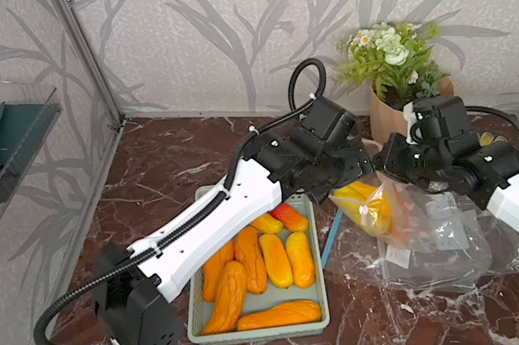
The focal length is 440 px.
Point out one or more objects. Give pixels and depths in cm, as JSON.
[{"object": "orange mango right side", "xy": [296, 245], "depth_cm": 91.9}]
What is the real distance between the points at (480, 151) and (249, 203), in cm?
30.5
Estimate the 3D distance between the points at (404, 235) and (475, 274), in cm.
15.6
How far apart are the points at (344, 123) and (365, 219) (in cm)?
20.4
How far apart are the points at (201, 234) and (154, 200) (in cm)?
62.9
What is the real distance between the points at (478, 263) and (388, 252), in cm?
19.3
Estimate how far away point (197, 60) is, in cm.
113.3
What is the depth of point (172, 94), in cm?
121.8
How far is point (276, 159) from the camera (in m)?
0.537
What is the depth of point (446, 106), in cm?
58.3
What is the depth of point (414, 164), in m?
0.668
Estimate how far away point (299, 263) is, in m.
0.896
